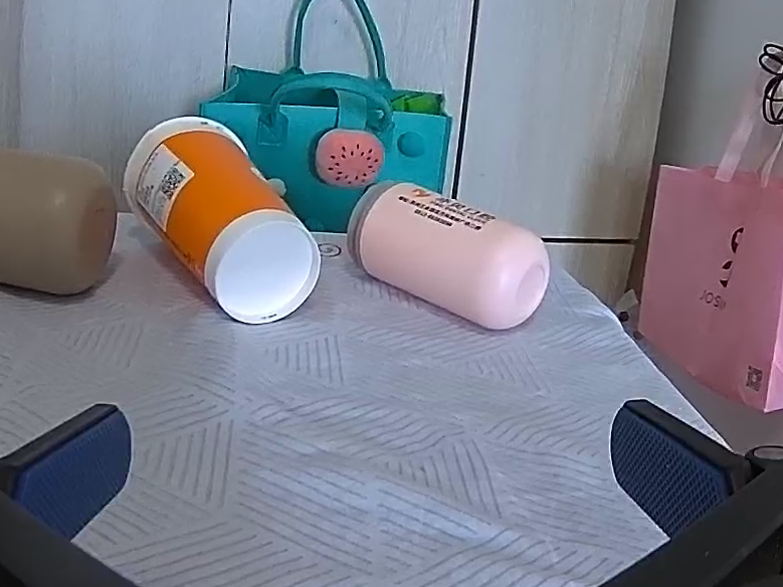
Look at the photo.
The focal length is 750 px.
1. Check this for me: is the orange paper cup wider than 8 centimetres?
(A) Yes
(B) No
(B)
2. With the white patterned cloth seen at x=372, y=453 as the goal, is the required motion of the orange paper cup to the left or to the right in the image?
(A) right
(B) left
(A)
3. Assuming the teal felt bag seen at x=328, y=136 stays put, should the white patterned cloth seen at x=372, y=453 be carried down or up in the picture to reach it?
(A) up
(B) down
(A)
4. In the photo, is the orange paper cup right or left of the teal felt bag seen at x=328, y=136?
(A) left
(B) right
(A)
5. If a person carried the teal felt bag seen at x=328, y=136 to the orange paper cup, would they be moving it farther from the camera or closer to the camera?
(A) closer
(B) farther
(A)
